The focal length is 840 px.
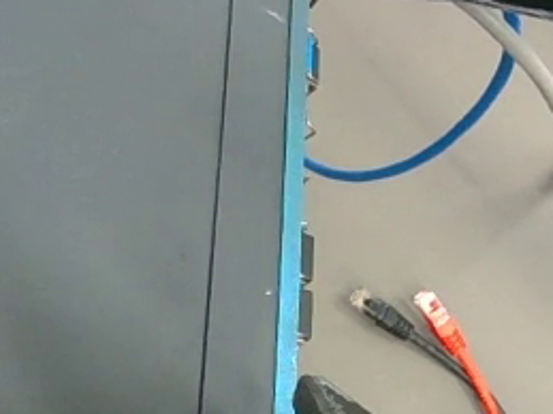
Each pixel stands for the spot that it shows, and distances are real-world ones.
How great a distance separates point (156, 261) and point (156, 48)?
5.3 cm

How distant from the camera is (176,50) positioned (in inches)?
7.75

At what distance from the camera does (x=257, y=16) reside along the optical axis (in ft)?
0.692

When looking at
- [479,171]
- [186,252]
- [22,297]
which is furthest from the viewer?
[479,171]

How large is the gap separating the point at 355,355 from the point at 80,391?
0.388m

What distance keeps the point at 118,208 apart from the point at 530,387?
0.453 meters

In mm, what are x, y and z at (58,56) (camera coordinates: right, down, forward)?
(-48, -33, 183)

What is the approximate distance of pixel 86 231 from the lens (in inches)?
6.64

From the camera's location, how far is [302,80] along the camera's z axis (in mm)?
210

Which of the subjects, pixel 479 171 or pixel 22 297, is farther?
pixel 479 171

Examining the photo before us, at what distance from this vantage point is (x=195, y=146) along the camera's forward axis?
0.618 ft

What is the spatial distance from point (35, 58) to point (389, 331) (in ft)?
1.316

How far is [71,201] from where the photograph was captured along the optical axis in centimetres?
17.0

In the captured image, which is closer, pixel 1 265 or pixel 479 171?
pixel 1 265

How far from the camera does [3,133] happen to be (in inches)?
6.67

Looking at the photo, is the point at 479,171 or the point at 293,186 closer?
the point at 293,186

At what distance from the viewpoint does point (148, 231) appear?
0.175 m

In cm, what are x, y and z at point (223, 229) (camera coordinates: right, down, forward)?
(-1.2, 0.5, 18.3)

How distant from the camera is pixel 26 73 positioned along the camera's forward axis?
0.178 meters

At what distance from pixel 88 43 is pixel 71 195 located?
0.038 metres

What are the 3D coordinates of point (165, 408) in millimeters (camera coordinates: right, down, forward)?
(-22, 40, 161)

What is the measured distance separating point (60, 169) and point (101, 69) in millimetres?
27

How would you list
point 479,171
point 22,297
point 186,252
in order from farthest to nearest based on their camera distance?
point 479,171 → point 186,252 → point 22,297
